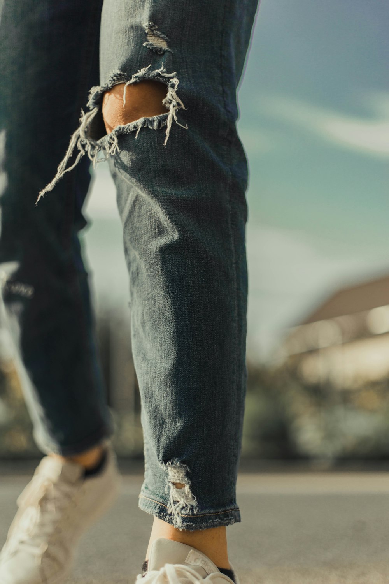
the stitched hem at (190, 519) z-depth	1059 millimetres
